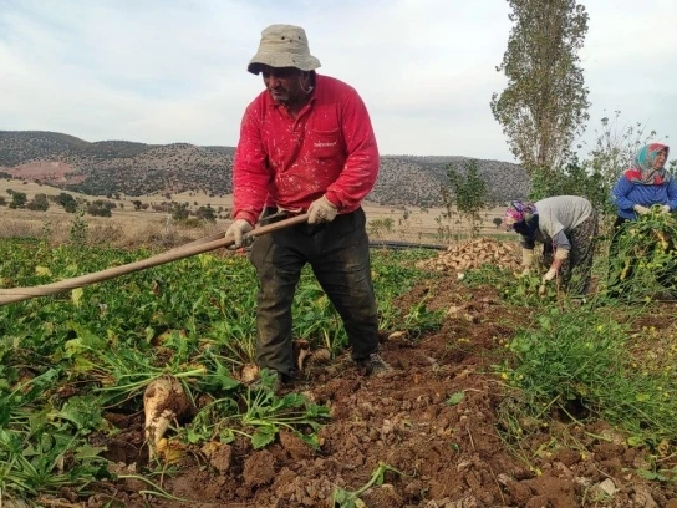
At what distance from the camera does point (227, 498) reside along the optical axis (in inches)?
103

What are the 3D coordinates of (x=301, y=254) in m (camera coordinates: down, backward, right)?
(0.00, -3.83, -0.22)

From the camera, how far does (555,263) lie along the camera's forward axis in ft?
19.7

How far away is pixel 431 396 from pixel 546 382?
25.6 inches

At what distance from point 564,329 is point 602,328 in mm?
203

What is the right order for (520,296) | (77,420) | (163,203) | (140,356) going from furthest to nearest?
(163,203), (520,296), (140,356), (77,420)

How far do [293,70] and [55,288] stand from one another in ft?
5.48

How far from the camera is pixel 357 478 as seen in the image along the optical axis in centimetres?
274

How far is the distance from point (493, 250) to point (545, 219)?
6.97m

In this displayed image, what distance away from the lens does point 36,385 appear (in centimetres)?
295

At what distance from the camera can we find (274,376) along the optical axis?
340 cm

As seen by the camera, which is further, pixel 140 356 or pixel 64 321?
pixel 64 321

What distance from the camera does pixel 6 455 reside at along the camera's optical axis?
2370 millimetres

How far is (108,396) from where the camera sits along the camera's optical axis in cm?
326

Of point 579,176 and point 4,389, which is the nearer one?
point 4,389

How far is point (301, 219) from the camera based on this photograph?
11.6 ft

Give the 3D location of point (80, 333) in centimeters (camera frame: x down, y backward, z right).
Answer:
(48, -377, -156)

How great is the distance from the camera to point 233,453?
294cm

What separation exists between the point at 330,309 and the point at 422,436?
164cm

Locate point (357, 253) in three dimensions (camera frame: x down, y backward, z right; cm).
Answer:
(0, -383, 11)

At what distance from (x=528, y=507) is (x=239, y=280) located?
4.72 metres

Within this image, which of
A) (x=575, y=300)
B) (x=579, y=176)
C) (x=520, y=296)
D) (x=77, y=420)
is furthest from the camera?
(x=579, y=176)
